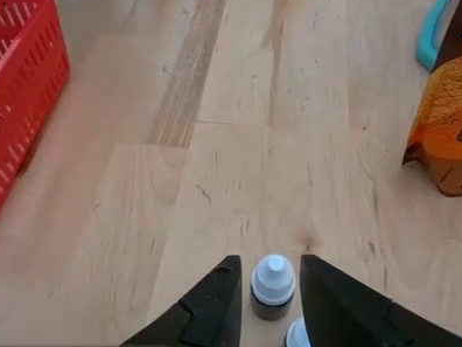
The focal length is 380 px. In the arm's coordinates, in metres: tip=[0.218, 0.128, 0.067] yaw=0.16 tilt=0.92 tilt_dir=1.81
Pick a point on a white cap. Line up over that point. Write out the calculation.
White cap: at (273, 277)
Spot straight below the gripper: (273, 322)
Offset right in the image ~ 0.001 m
Offset up in the image ~ 0.010 m
Image right, in the arm's axes = (cos(yaw), sin(yaw)) = (cos(0.16), sin(0.16)) = (0.987, 0.159)
Image up, in the arm's axes = (-sin(yaw), cos(yaw)) = (-0.159, 0.987)
Move = offset right * image right + offset up * image up = 0.001 * (0.987, 0.159) + 0.010 * (-0.159, 0.987) = (-0.001, 0.010) m
Target = tip + move = (0.218, 0.128) + (-0.001, 0.010) = (0.217, 0.138) m
Distance to move = sqrt((-0.001)**2 + 0.010**2) = 0.010 m
Lined up before the move (within 0.02 m)? 0.010 < 0.02, so yes
